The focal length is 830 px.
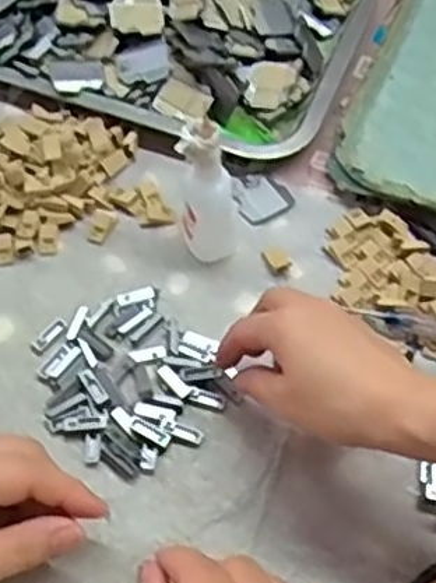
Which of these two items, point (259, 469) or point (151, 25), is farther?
point (151, 25)

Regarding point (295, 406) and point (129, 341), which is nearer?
point (295, 406)

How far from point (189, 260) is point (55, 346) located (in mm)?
102

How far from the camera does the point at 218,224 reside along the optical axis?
1.694 ft

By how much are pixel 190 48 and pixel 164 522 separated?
33.3 centimetres

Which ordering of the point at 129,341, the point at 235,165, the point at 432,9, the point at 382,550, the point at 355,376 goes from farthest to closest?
1. the point at 432,9
2. the point at 235,165
3. the point at 129,341
4. the point at 382,550
5. the point at 355,376

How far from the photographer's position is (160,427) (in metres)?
0.466

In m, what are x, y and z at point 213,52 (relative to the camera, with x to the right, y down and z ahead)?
(-0.003, -0.171, 0.591)

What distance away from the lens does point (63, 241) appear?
0.545 meters

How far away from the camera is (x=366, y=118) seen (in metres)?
0.593

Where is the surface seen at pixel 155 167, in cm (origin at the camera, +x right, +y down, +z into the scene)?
(-4.4, -8.7, 58.0)

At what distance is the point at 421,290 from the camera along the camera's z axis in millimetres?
505

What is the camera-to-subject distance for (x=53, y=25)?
24.06 inches

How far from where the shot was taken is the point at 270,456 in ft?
1.494

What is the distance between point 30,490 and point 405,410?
0.182m

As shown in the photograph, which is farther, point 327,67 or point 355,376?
point 327,67

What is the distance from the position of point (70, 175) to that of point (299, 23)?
0.675ft

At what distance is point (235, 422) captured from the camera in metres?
0.473

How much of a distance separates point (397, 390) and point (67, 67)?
36.1 centimetres

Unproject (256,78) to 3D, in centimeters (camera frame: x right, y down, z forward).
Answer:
(2.8, -15.3, 59.5)

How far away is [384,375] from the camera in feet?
1.227

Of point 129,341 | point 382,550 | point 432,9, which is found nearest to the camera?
point 382,550
